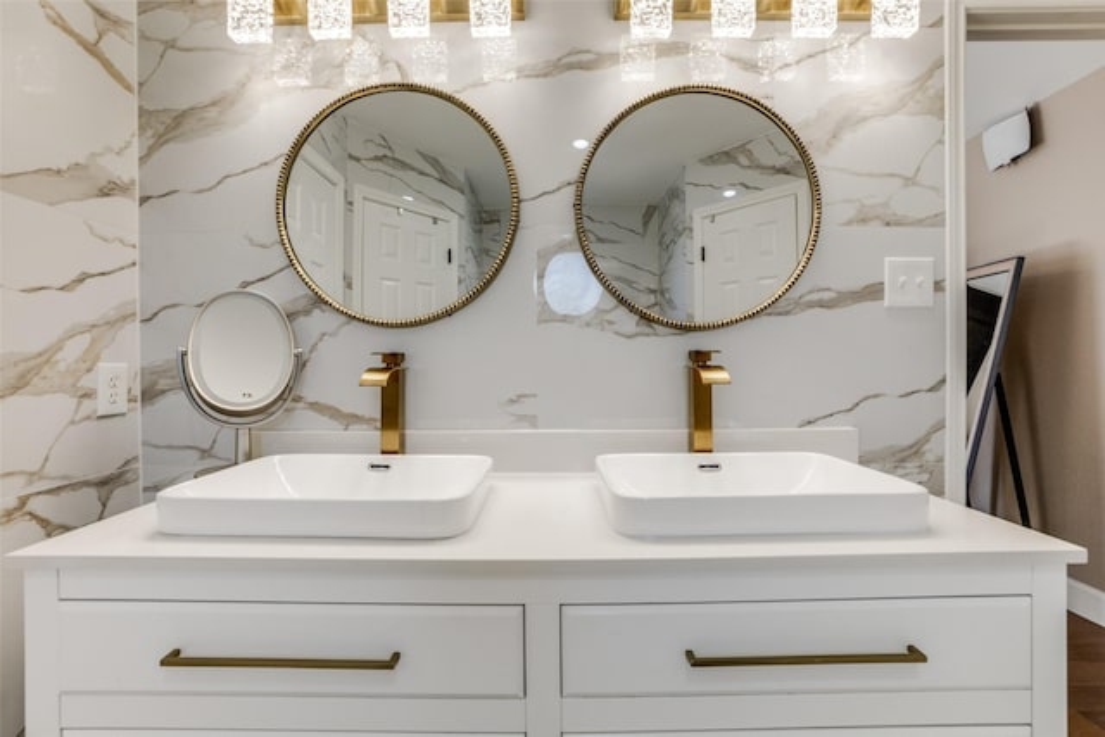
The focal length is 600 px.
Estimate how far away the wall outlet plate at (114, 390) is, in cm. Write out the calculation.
Opposite edges: (112, 362), (112, 416)
True span ≈ 12.0 cm
Span in the image = 416 − 362 = 54 px
Distance from the camera = focal length × true span / span in the image = 600 × 12.0 / 54 = 133.3 cm
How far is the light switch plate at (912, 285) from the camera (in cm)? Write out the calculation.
Opposite edges: (883, 282), (934, 282)
True span ≈ 12.2 cm
Span in the image = 934 − 883 = 51 px
Distance from the camera = focal length × true span / span in the image = 600 × 12.2 / 51 = 143.5 cm
